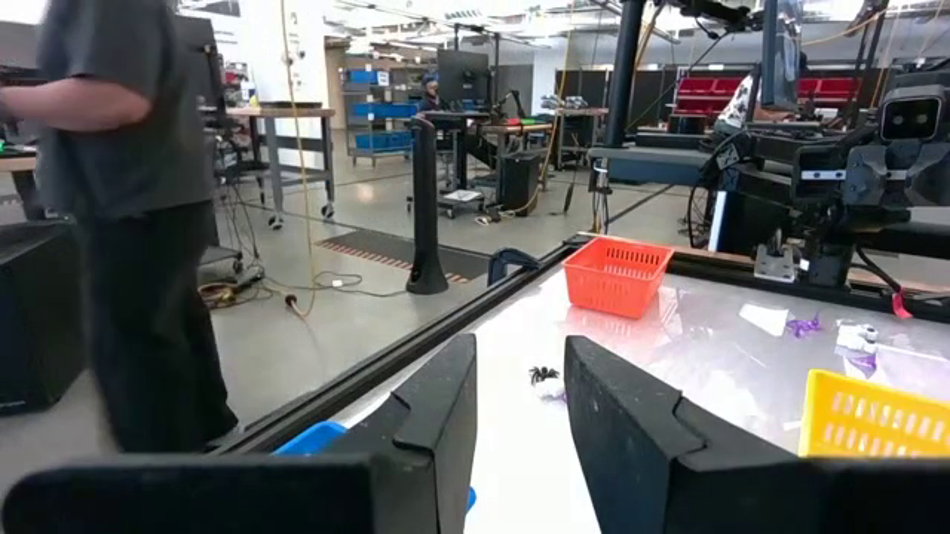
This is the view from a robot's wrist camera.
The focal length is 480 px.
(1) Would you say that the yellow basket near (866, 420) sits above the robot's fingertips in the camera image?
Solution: Nope
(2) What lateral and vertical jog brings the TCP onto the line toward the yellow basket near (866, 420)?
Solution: Right: 27.9 cm, then down: 17.1 cm
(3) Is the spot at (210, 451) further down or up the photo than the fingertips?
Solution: Down
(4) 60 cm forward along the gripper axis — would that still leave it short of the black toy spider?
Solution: Nope
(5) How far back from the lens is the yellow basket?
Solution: 35.7 cm
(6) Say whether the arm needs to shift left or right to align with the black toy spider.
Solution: Right
